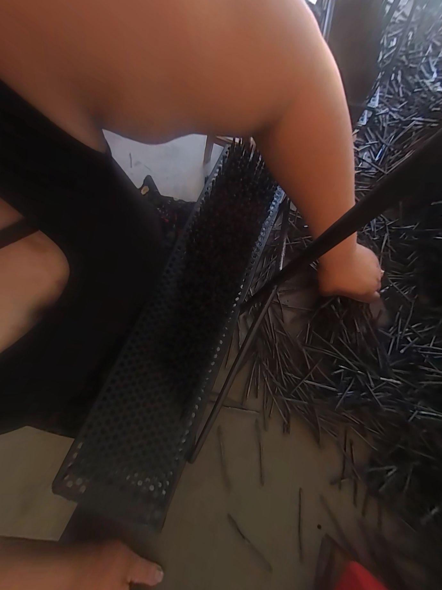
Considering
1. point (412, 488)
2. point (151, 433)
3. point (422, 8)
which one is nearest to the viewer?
point (151, 433)

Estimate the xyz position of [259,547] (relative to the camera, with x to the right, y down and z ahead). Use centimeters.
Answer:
(6.0, 39.6, 30.8)

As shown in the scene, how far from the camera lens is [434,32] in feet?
1.944

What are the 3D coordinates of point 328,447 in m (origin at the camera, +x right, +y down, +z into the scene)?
(0.187, 0.266, 0.342)

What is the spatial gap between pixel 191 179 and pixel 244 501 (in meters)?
1.233

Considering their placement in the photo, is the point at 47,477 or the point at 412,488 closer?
the point at 412,488

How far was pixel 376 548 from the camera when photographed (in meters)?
0.316

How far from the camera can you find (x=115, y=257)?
307mm

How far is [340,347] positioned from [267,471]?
0.250 m

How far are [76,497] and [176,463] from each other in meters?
0.129

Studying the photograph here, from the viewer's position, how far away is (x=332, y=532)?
1.046 ft

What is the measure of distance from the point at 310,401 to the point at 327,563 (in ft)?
0.758

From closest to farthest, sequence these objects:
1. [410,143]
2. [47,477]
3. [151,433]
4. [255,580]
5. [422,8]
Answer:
[151,433] < [255,580] < [410,143] < [422,8] < [47,477]

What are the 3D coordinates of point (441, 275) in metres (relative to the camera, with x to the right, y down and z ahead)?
(0.456, -0.040, 0.406)

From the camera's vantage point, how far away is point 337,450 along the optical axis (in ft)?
1.119

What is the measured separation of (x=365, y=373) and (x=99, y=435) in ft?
1.399

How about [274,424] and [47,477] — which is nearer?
[274,424]

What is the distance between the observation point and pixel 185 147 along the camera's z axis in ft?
3.381

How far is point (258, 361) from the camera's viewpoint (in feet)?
1.217

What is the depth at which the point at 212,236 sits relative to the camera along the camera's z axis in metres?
0.308

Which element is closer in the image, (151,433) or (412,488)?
(151,433)

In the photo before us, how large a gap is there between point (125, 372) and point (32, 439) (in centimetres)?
116.8

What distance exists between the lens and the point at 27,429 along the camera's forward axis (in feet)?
3.171
